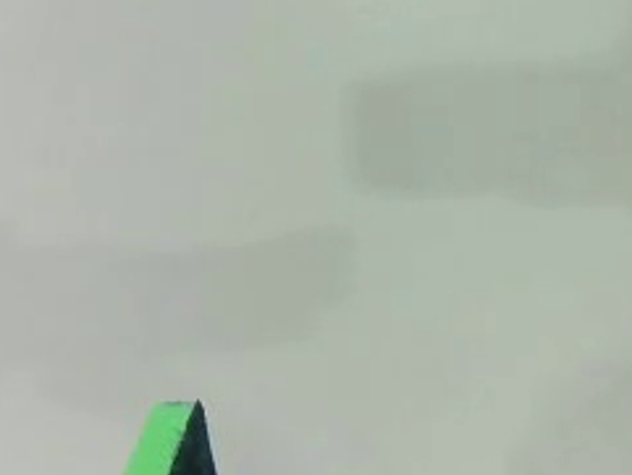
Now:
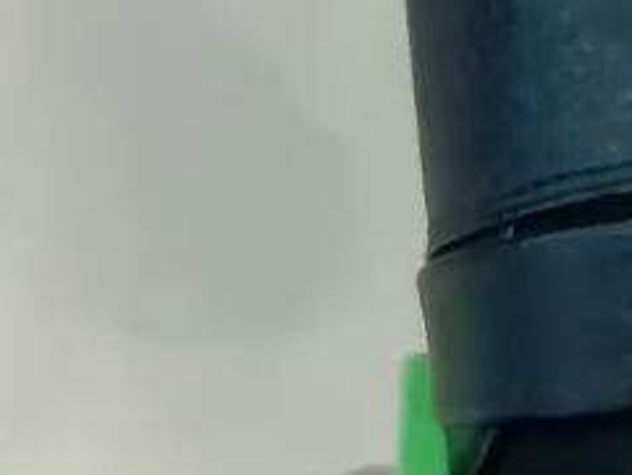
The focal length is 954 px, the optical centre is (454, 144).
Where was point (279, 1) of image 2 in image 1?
out of view
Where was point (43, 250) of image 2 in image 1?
out of view
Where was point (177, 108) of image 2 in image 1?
out of view
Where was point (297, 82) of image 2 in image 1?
out of view
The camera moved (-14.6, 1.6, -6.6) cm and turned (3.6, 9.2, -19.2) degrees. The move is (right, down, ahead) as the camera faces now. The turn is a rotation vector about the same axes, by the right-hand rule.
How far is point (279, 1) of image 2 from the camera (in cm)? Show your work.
In image 1: out of view, so can't triangulate
Estimated depth ≈ 30.1 cm
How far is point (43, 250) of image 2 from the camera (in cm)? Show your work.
In image 1: out of view, so can't triangulate
Estimated depth ≈ 33.4 cm
